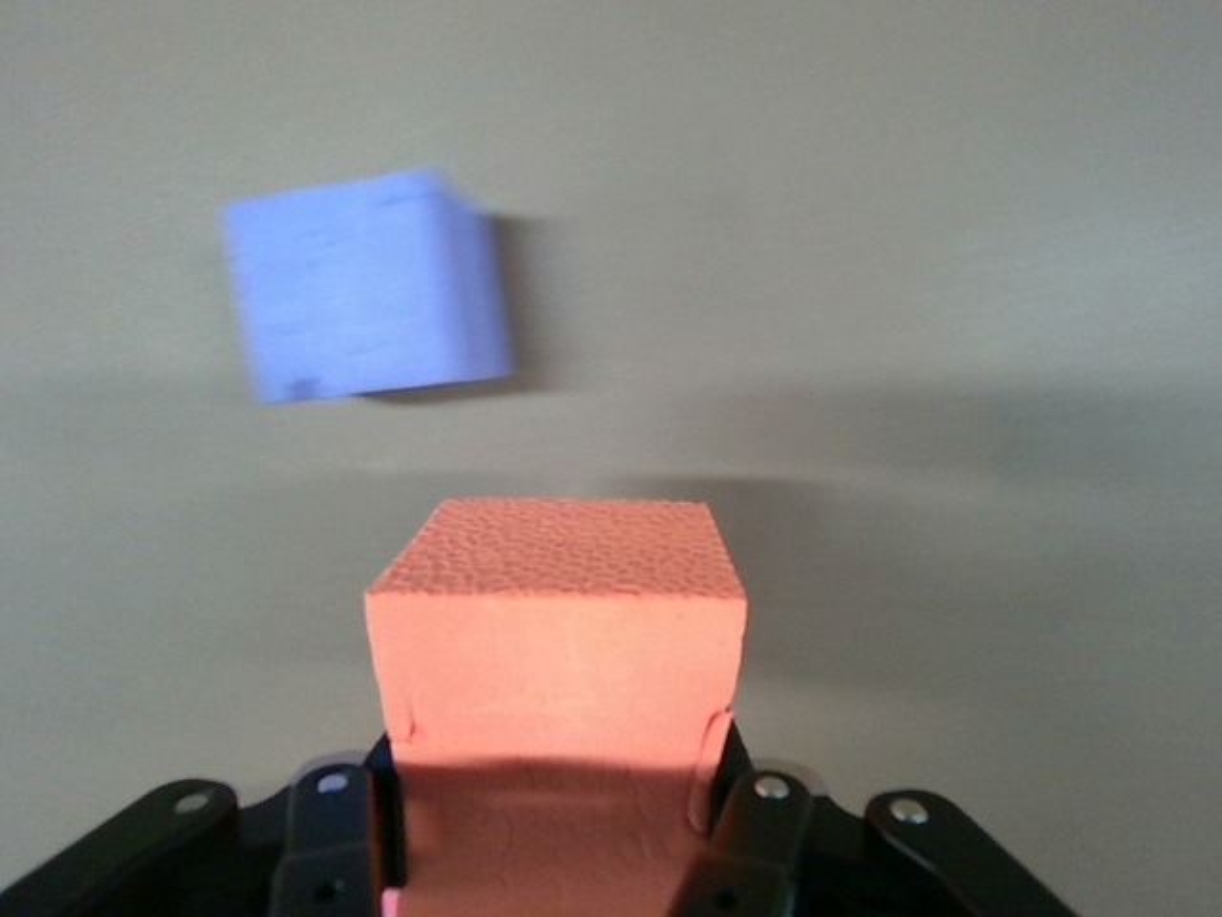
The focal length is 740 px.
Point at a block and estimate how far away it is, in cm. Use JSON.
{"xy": [367, 281], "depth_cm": 21.5}
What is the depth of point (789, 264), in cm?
25.4
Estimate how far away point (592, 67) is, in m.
0.25
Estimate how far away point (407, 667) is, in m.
0.12
